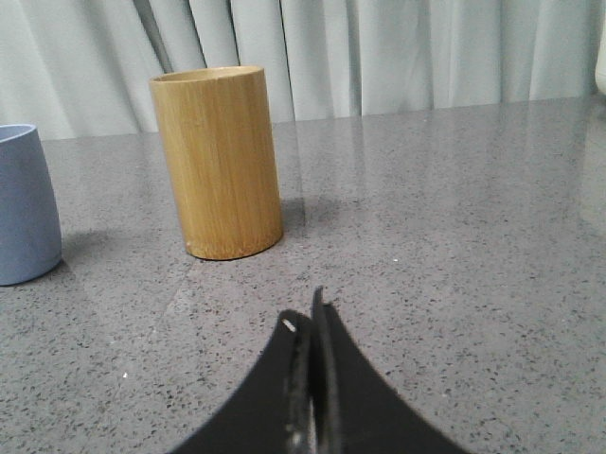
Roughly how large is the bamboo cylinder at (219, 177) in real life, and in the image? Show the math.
True size ≈ 15.0 cm
Opposite edges: (205, 69), (231, 259)
Size in pixels = √((231 - 205)² + (259 - 69)²) = 192 px
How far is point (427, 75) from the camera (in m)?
0.723
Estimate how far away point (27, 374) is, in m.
0.255
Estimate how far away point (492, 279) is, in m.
0.290
